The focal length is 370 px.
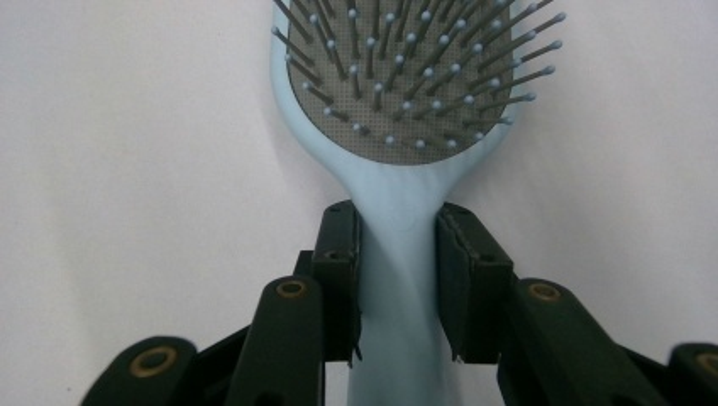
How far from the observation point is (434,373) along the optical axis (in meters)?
0.081

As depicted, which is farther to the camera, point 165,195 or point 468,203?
point 165,195

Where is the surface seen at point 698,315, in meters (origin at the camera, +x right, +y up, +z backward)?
(0.101, -0.034, -0.109)

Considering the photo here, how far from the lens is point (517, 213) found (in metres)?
0.115

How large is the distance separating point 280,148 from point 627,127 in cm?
11.1

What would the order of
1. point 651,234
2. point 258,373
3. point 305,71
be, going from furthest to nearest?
1. point 651,234
2. point 305,71
3. point 258,373

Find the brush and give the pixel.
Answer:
[407,127]

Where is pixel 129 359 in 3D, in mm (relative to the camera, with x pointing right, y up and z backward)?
(-36, -24, -57)

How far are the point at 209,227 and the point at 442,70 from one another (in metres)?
0.084

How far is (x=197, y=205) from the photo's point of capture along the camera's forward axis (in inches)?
4.68

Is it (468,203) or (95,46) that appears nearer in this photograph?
(468,203)

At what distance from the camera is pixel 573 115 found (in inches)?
4.59

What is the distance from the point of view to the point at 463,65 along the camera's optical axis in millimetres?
82

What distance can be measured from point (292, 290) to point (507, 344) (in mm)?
41

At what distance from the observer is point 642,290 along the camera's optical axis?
0.363 ft

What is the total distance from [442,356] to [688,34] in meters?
0.129

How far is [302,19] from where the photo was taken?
3.35 inches

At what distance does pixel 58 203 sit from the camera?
0.121m
